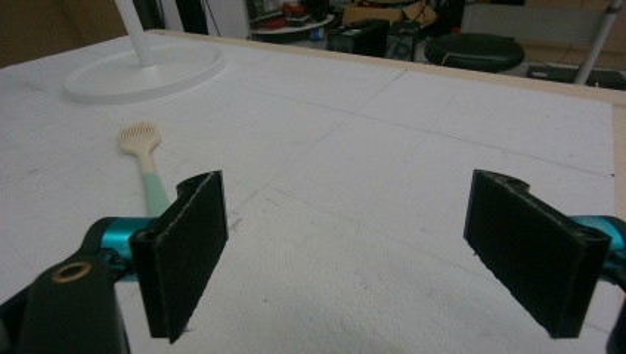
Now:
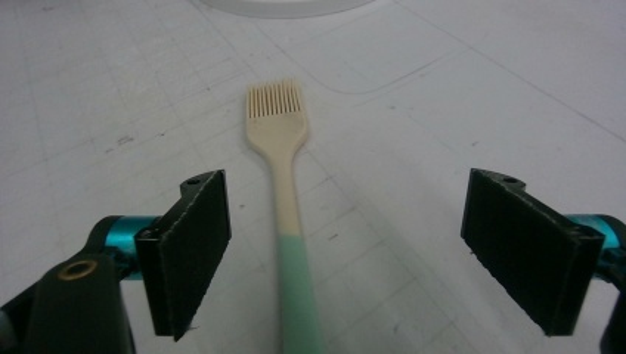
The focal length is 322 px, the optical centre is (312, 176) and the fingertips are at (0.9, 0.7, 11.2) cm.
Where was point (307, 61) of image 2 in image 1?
[159, 113]
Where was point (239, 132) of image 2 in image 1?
[117, 149]
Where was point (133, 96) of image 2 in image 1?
[36, 153]
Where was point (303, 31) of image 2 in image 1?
[155, 103]
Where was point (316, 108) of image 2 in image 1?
[165, 130]
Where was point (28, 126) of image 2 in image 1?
out of view
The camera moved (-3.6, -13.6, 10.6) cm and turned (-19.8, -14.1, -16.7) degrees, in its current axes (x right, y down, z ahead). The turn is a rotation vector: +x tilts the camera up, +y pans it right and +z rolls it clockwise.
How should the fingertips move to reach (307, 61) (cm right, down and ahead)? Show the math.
Match in image 1: (159, 113)
Lens distortion: small
Corrected for the turn = (159, 113) rotated by (19.8, 14.1, 16.7) degrees = (274, -40)
Shift in y = -40 − 61 = -101 px
Pixels from centre = -40 − 176 = -216 px
Depth = (focal length × move down − pixels from centre × move ahead) ÷ shift = (322 × (-13.6) − (-216) × 10.6) ÷ (-101) = (-4379.2 − (-2289.6)) ÷ (-101) = -2089.6 ÷ (-101) = 20.7 cm
Right of the camera = (x − centre x) × depth ÷ focal length = (307 − 312) × 20.7 ÷ 322 = -0.3 cm
Down from the camera = (y − centre y) × depth ÷ focal length = (61 − 176) × 20.7 ÷ 322 = -7.4 cm
From the fingertips = (right, down, depth) − fingertips = (-0.3, -7.4, 20.7) − (0.9, 0.7, 11.2) = (-1.2, -8.1, 9.5) cm
Would the fingertips close on that exact spot? no
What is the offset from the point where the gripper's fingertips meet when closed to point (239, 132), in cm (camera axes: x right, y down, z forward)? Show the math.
Match in image 1: (117, 149)
Lens distortion: small
Corrected for the turn = (117, 149) rotated by (19.8, 14.1, 16.7) degrees = (228, -7)
Shift in y = -7 − 132 = -139 px
Pixels from centre = -7 − 176 = -183 px
Depth = (focal length × move down − pixels from centre × move ahead) ÷ shift = (322 × (-13.6) − (-183) × 10.6) ÷ (-139) = (-4379.2 − (-1939.8)) ÷ (-139) = -2439.4 ÷ (-139) = 17.5 cm
Right of the camera = (x − centre x) × depth ÷ focal length = (239 − 312) × 17.5 ÷ 322 = -4.0 cm
Down from the camera = (y − centre y) × depth ÷ focal length = (132 − 176) × 17.5 ÷ 322 = -2.4 cm
From the fingertips = (right, down, depth) − fingertips = (-4.0, -2.4, 17.5) − (0.9, 0.7, 11.2) = (-4.9, -3.1, 6.3) cm
Would the fingertips close on that exact spot? no
